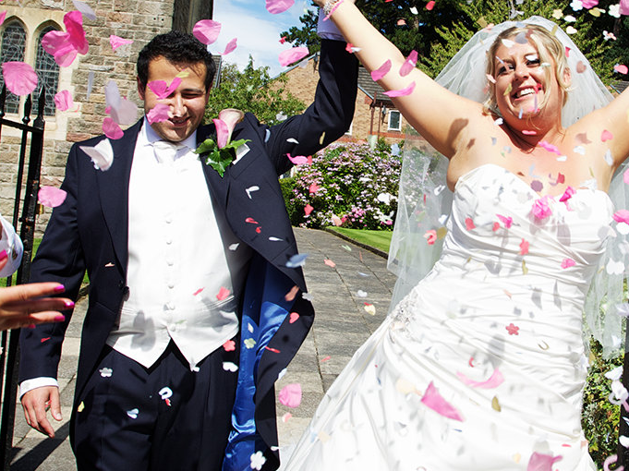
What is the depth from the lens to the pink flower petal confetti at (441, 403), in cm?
220.7
